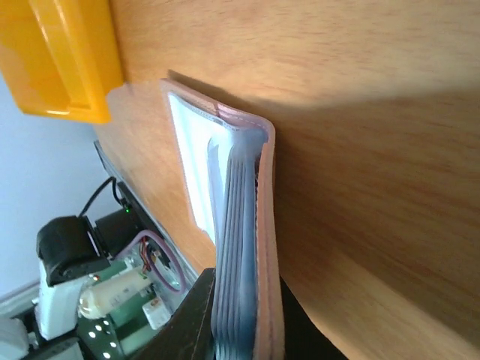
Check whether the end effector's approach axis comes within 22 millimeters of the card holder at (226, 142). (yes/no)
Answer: No.
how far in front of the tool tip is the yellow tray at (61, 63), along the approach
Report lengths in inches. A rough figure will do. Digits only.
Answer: 5
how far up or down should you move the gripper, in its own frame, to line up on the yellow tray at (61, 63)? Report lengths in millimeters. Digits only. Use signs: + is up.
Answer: 56
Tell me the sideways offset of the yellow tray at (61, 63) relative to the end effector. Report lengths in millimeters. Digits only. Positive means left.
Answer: 118
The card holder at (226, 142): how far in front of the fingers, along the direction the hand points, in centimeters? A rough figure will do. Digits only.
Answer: 3
